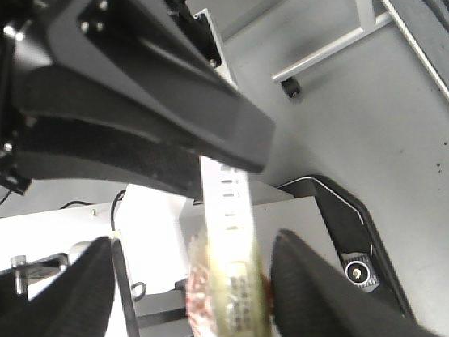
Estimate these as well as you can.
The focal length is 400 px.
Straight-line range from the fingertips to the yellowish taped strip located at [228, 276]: 1.5 centimetres.
